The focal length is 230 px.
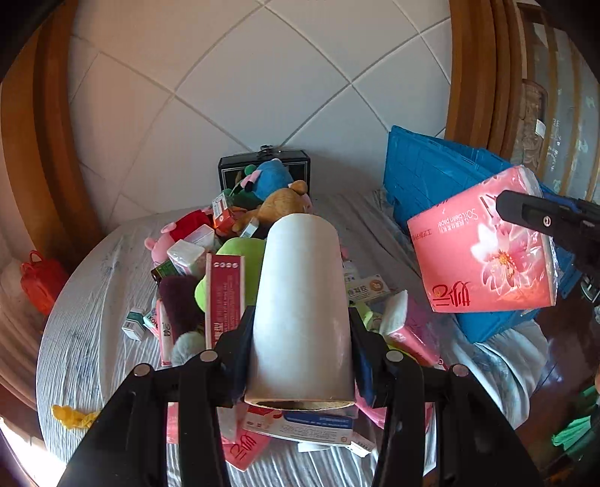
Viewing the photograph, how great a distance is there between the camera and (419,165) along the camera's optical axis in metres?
0.484

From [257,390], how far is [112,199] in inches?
41.53

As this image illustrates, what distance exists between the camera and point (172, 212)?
84.8cm

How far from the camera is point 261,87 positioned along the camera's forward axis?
2.077 feet

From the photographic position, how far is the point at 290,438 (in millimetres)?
228

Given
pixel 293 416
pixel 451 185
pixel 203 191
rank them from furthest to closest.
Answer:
pixel 203 191
pixel 451 185
pixel 293 416

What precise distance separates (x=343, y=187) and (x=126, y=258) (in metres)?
0.874

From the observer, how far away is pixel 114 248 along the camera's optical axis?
672 millimetres

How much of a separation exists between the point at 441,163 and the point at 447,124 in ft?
1.966

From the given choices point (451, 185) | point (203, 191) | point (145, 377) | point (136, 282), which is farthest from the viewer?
point (203, 191)

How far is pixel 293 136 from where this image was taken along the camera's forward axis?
76.6 centimetres

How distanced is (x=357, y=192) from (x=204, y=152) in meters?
0.627

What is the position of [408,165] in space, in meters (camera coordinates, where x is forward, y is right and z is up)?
(0.538, 0.301, 0.236)

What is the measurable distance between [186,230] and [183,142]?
37.8 cm

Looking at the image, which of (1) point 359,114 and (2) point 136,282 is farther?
(1) point 359,114

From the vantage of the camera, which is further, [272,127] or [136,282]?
[272,127]

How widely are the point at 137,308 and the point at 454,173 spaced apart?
758 millimetres

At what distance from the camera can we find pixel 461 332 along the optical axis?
395 millimetres

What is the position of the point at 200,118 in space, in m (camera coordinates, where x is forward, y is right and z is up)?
(0.655, -0.333, 0.469)

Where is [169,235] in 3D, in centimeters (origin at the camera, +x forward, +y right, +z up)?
(56.1, -34.5, 4.9)

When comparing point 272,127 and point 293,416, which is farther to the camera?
point 272,127

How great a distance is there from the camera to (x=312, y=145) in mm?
800

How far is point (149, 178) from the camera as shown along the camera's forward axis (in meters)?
0.739
